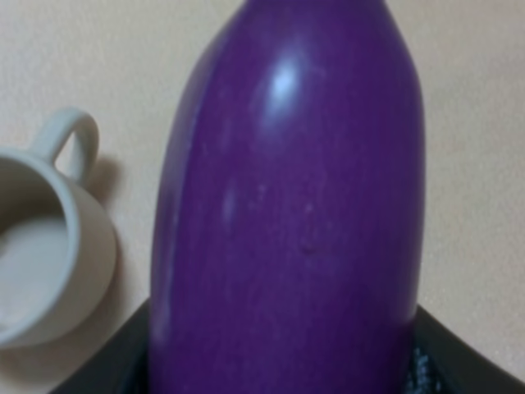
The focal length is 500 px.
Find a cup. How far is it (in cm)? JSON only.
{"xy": [57, 235], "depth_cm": 16.8}
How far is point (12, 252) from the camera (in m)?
0.166
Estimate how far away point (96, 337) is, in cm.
16.2
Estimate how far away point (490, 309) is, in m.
0.164
